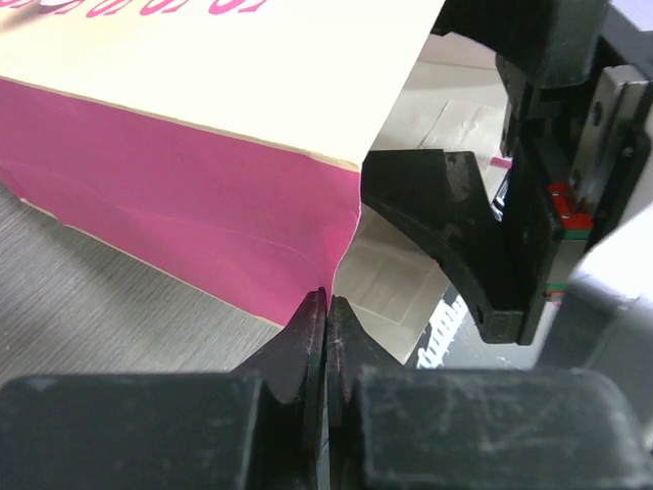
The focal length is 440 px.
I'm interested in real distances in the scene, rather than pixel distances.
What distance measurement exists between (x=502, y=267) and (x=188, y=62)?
127 millimetres

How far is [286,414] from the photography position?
0.148 ft

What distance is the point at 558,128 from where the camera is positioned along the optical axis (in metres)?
0.147

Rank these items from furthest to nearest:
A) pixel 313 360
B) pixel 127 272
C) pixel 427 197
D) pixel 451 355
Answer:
pixel 451 355 > pixel 127 272 > pixel 427 197 > pixel 313 360

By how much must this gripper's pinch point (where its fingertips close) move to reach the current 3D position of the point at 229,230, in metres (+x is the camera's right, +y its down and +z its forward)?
(-0.032, -0.024, 0.001)

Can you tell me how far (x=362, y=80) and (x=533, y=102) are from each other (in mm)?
74

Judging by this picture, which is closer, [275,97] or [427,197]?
[275,97]

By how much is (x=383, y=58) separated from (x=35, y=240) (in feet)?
0.916

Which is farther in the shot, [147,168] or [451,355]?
[451,355]

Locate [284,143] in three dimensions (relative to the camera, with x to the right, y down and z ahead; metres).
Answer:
(-0.010, -0.024, 0.104)

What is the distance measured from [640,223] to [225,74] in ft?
0.333

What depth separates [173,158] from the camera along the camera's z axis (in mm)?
133

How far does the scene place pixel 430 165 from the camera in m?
0.209

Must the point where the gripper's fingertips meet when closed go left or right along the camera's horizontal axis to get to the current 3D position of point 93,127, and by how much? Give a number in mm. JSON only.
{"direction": "left", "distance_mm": 76}

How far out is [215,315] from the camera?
13.72 inches

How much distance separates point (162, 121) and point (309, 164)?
0.047 metres

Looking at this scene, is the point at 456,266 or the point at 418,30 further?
the point at 456,266

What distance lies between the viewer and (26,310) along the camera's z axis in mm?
283

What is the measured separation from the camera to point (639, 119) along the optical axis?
101 mm

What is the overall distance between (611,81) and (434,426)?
104 millimetres

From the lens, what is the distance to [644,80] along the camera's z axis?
9.7cm

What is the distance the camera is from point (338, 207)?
0.111 m

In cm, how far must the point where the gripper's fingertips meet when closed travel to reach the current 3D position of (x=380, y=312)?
5.9

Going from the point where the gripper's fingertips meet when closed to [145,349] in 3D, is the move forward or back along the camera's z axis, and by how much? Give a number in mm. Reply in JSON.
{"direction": "forward", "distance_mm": 168}

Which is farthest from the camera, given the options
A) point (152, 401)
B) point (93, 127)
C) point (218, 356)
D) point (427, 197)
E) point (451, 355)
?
point (451, 355)

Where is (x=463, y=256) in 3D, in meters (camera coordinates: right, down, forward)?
(0.053, 0.005, 0.168)

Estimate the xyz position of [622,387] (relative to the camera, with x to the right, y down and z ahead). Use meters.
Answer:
(0.051, 0.024, 0.074)
